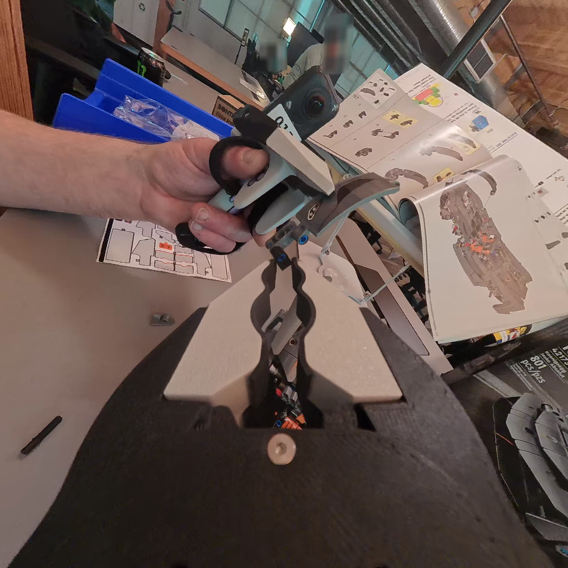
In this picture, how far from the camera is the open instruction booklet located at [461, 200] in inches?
Approx. 12.7 in.
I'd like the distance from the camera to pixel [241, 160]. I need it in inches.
Approx. 6.6 in.
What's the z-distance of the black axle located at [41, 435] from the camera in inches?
Approx. 6.4 in.
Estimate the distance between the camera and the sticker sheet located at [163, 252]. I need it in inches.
Approx. 12.8 in.
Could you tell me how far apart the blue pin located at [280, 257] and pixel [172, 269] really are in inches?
Approx. 9.1 in.
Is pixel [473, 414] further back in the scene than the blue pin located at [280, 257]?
Yep.
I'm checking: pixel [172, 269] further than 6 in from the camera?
Yep.
